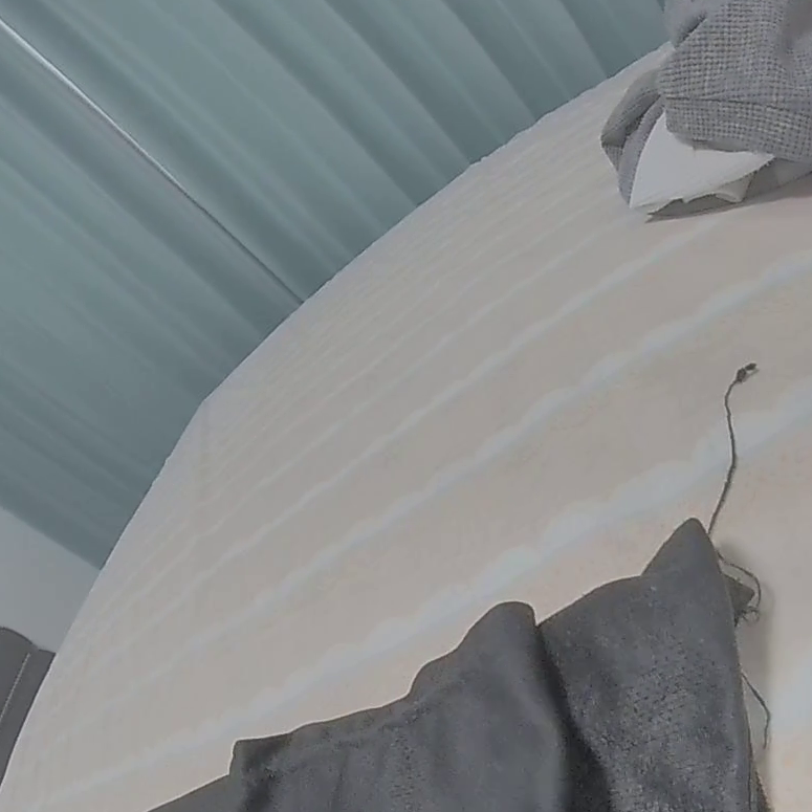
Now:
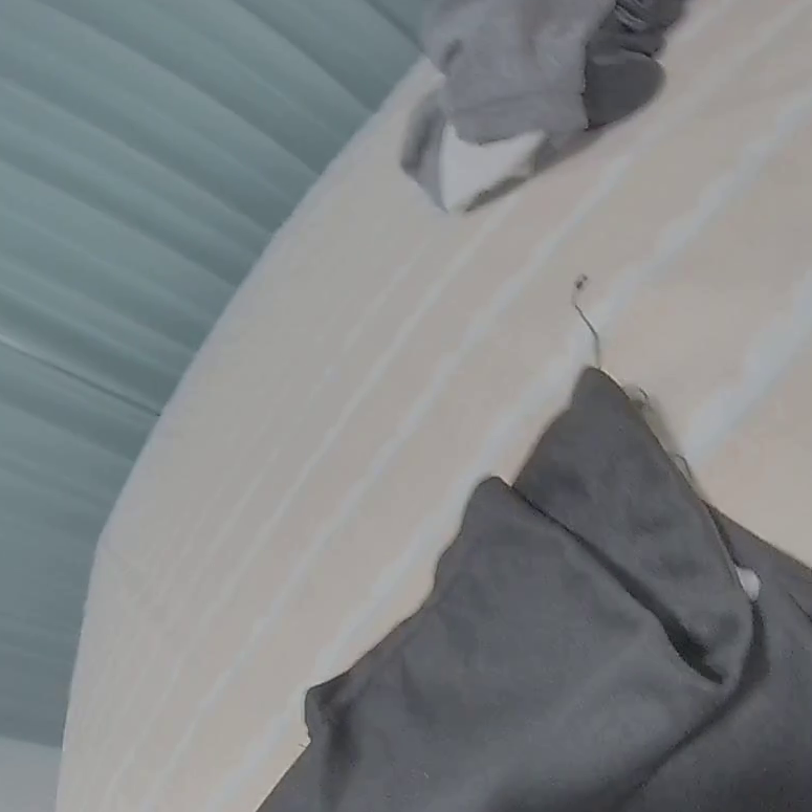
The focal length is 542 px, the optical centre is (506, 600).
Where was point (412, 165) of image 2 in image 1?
[613, 144]
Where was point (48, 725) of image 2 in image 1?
[96, 550]
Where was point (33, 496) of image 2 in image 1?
[157, 337]
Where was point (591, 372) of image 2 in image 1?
[696, 534]
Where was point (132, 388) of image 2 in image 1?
[285, 269]
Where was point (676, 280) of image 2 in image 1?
out of view
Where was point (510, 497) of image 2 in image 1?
[527, 644]
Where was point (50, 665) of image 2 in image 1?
[122, 497]
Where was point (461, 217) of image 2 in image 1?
[642, 222]
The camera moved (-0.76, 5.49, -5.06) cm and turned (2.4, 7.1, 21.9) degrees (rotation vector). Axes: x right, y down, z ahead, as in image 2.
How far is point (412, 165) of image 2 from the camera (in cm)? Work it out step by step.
Same point in image 1: (613, 144)
Lens distortion: too large to triangulate
Depth by eye: about 37.6 cm
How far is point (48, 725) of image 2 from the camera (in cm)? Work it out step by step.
Same point in image 1: (96, 550)
Lens distortion: too large to triangulate
Depth by eye: about 191.9 cm
